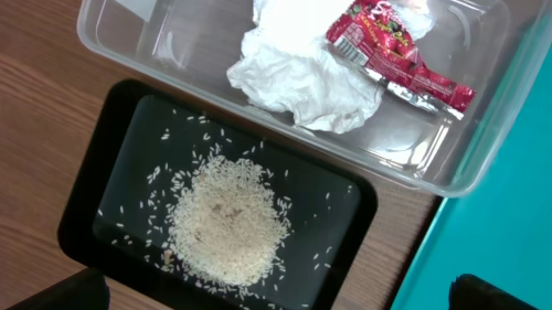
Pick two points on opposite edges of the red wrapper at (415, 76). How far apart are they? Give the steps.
Physical span ≈ 12.8 cm
Endpoints: (348, 9), (453, 114)
Span in pixels = sqrt((453 - 348)^2 + (114 - 9)^2) = 148 px
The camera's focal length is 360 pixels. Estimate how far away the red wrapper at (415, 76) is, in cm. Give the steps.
Distance = focal length * physical span / span in pixels = 360 * 12.8 / 148 = 31.1 cm
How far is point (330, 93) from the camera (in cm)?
32.8
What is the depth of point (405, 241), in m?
0.351
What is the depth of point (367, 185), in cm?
34.8
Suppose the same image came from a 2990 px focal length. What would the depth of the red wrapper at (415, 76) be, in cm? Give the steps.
Distance = focal length * physical span / span in pixels = 2990 * 12.8 / 148 = 258.6 cm
